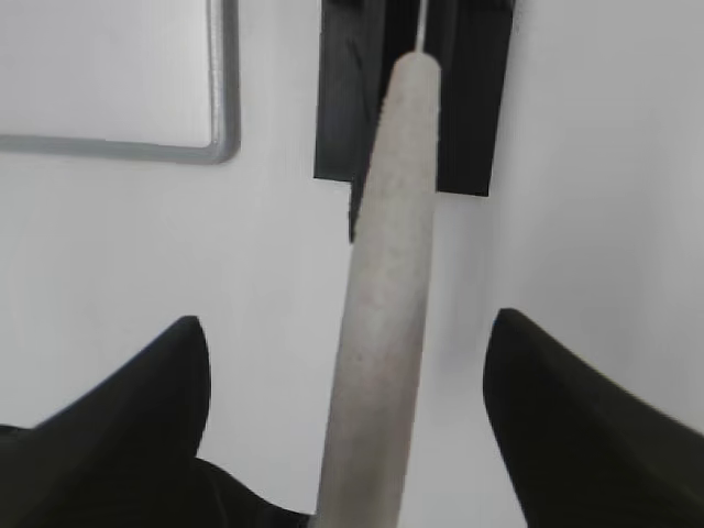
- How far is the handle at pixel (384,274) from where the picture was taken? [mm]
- It's 104 millimetres away.
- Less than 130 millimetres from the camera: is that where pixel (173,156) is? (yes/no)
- no
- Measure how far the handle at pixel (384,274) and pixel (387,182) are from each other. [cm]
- ~2 centimetres
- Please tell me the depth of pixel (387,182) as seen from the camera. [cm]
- That's 10 centimetres.
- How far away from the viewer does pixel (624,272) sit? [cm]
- Roughly 24 centimetres.
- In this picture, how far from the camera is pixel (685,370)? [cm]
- Approximately 25 centimetres.
